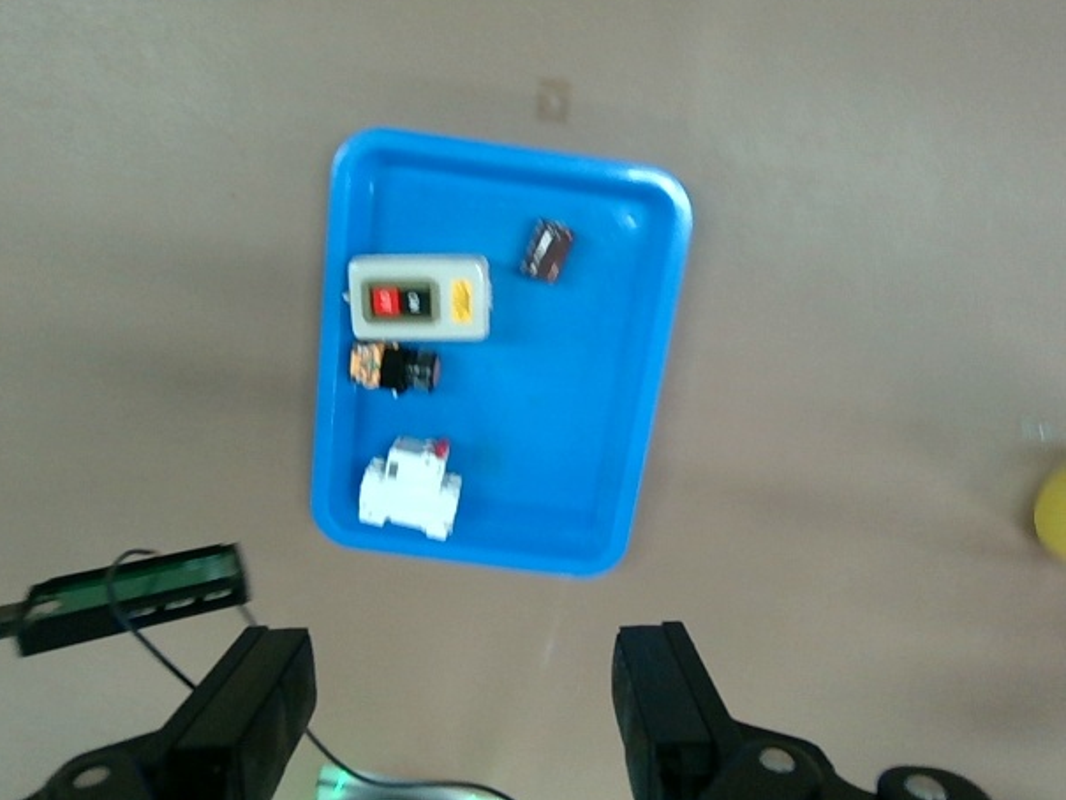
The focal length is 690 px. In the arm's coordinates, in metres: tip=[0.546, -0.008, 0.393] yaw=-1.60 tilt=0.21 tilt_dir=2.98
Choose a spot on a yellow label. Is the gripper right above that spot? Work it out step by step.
Yellow label: at (460, 289)
Where the gripper would land: (508, 334)
Offset right in the picture ≈ -0.031 m
Offset up in the picture ≈ 0.043 m
Picture right, in the arm's axes = (cos(yaw), sin(yaw)) = (cos(-1.60), sin(-1.60)) = (-0.029, -1.000)
Picture up, in the arm's axes = (-sin(yaw), cos(yaw)) = (1.000, -0.029)
Move = offset right × picture right + offset up × picture up = -0.031 × (-0.029, -1.000) + 0.043 × (1.000, -0.029) = (0.044, 0.030) m
Goal = tip + move = (0.546, -0.008) + (0.044, 0.030) = (0.590, 0.022) m
Distance to move = √(0.044² + 0.030²) = 0.053 m
Lined up (within 0.02 m)? 0.053 ≥ 0.02, so no
